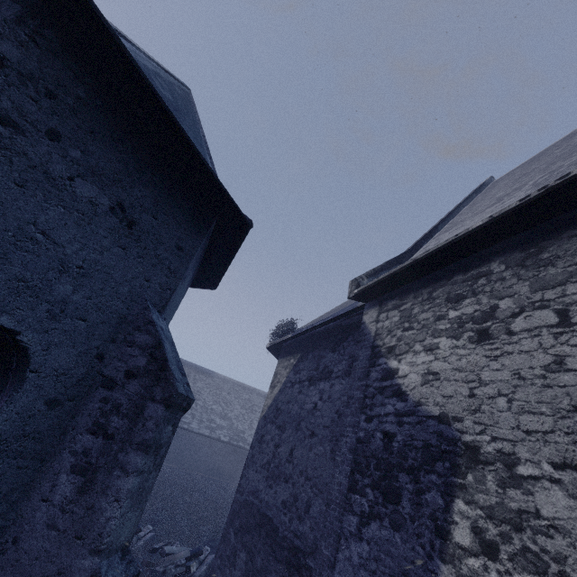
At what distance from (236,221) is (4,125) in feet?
10.7

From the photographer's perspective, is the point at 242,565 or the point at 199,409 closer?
the point at 242,565

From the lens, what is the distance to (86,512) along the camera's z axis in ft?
10.2

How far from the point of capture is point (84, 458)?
10.9 feet

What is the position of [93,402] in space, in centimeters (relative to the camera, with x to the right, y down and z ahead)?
(-245, 143, 362)

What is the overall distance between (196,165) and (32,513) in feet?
15.8

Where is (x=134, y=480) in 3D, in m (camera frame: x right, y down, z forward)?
(-1.74, 2.18, 3.27)

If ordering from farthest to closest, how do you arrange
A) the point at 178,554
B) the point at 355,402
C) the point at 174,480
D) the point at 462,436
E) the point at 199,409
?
the point at 199,409, the point at 174,480, the point at 178,554, the point at 355,402, the point at 462,436

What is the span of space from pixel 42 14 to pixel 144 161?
1706mm

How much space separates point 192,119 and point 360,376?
6.77m

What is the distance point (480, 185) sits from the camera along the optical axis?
940 centimetres

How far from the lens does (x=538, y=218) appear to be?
10.7 ft

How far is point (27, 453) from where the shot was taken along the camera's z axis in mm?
3191

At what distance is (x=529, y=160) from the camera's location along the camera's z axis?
27.6 ft

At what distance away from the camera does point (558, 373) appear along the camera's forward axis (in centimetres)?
254

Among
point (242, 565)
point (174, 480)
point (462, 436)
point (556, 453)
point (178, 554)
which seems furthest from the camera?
point (174, 480)

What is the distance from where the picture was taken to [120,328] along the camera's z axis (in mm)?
4051

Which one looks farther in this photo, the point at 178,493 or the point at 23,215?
the point at 178,493

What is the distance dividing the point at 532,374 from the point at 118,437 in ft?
14.7

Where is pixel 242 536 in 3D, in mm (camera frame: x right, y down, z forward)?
(-1178, 6427, 7465)

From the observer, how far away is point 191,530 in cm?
1081

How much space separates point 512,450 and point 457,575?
46.9 inches

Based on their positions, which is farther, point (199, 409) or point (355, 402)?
point (199, 409)
